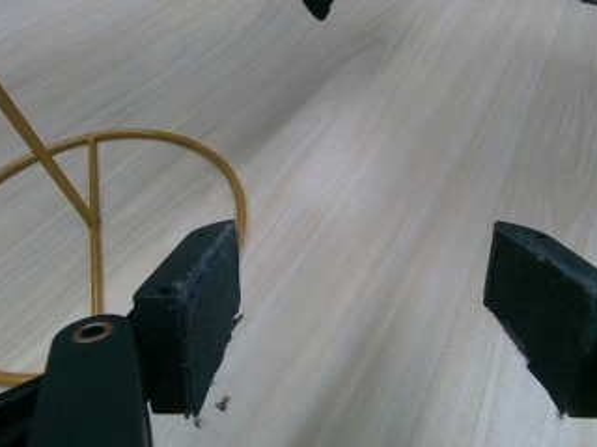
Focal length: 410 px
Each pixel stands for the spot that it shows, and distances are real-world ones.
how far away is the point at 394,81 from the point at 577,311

10.7 inches

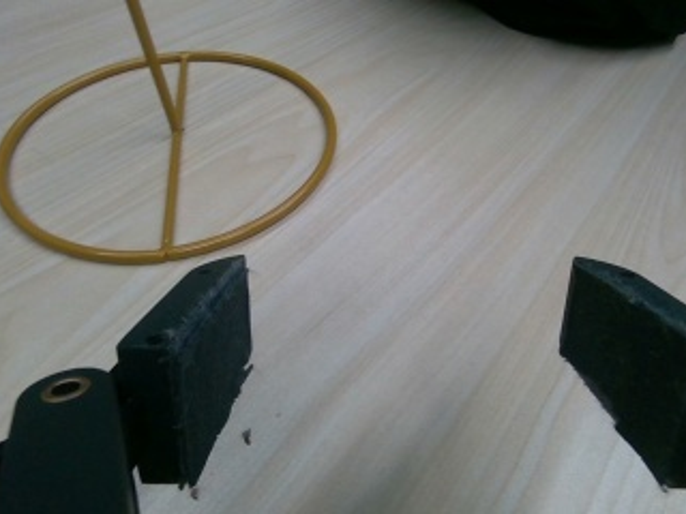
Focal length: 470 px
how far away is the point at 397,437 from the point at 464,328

1.9 inches

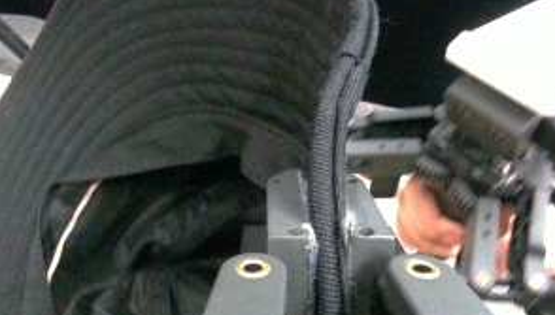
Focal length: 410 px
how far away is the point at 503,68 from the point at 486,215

2.7 inches

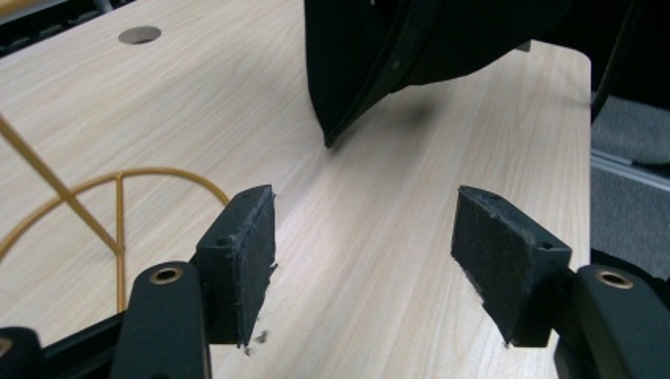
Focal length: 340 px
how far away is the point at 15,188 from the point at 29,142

2.1 inches

